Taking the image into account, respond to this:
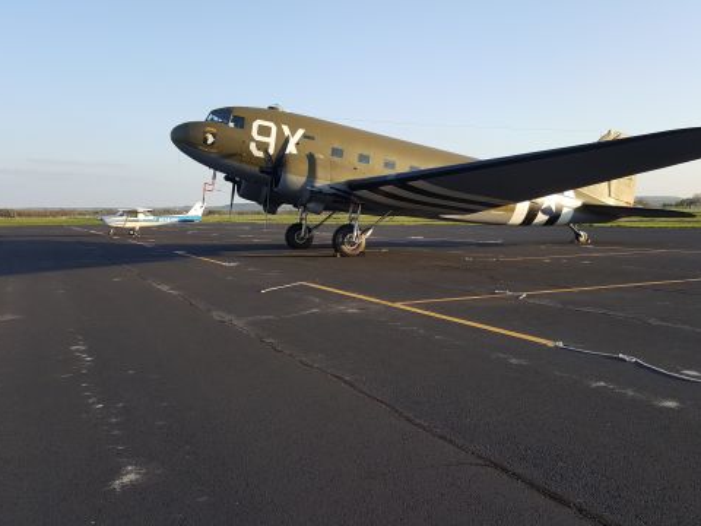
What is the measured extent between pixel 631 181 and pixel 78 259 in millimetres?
22091

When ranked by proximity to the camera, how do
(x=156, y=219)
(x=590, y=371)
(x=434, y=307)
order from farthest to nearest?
(x=156, y=219) > (x=434, y=307) > (x=590, y=371)

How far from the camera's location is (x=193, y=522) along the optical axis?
3053 mm

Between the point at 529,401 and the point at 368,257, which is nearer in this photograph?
the point at 529,401

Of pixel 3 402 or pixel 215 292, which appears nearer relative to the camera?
pixel 3 402

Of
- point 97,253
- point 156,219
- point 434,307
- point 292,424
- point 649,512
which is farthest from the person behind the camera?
point 156,219

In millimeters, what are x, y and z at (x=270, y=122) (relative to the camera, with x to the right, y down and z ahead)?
(-2393, -4271, 17929)

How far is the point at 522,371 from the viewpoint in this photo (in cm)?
561

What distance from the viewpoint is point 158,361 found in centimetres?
637

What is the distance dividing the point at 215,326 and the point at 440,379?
3926mm

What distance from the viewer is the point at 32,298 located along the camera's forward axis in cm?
1161

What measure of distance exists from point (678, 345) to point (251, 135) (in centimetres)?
1399

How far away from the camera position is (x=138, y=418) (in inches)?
182

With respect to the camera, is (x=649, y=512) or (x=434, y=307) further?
(x=434, y=307)

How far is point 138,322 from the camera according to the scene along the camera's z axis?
343 inches

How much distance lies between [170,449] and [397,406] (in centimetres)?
173

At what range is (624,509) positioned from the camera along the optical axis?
117 inches

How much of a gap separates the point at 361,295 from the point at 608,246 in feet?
55.2

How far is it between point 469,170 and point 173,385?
1107 cm

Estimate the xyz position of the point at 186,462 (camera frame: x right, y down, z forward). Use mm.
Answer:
(-1037, 1264, 3789)

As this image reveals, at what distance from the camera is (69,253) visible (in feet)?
78.2

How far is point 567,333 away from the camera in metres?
7.29

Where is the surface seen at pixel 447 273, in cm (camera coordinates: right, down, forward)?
(243, 27, 1445)
